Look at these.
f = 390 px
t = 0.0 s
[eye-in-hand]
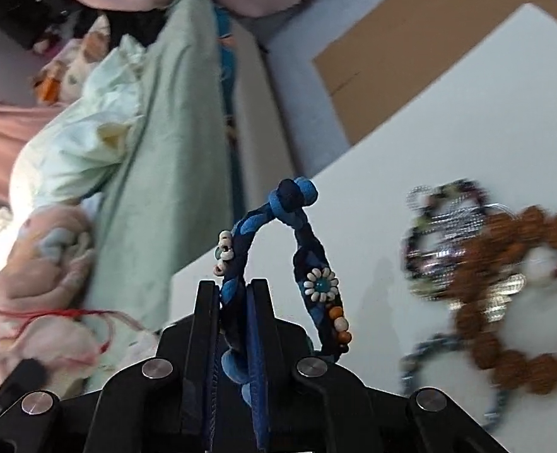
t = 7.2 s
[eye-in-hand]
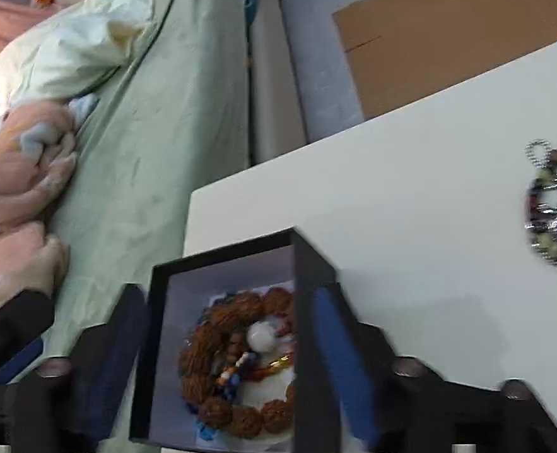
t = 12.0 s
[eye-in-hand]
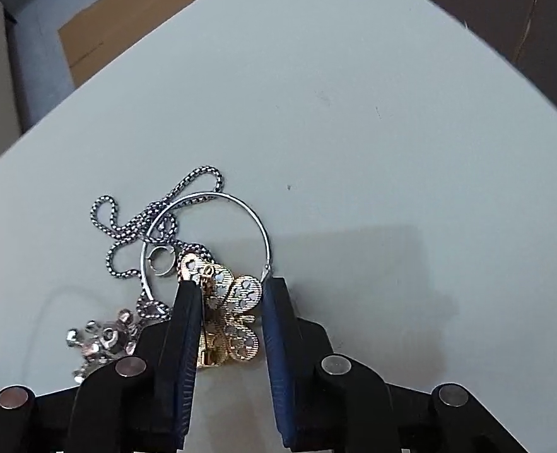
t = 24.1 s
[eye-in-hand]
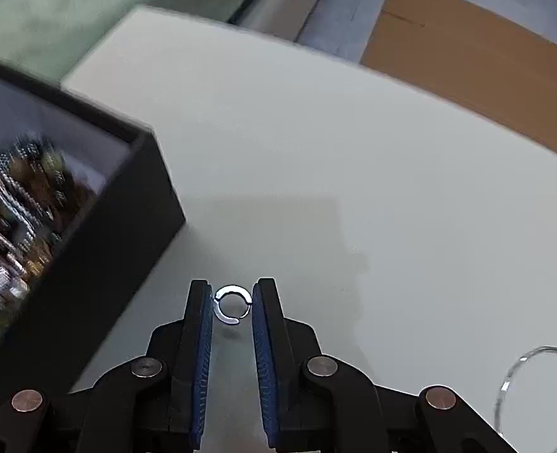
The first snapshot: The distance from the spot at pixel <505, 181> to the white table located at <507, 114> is 1.8 inches.
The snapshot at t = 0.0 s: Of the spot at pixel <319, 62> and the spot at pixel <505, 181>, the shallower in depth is the spot at pixel <505, 181>.
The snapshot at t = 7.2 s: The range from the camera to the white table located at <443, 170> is 9.0 inches.
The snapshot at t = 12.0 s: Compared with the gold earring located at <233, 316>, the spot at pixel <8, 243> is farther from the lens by 1.5 inches.
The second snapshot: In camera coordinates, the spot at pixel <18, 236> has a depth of 15.9 inches.
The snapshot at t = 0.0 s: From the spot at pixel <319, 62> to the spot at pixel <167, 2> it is 23.5 inches.
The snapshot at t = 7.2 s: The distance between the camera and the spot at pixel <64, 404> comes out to 2.7 inches.
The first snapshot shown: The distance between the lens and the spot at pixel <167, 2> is 47.5 inches.
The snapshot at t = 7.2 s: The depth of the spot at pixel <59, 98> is 25.8 inches.
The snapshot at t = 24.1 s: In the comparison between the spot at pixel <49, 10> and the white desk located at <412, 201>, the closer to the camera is the white desk located at <412, 201>.
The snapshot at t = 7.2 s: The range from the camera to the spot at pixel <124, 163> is 18.1 inches.
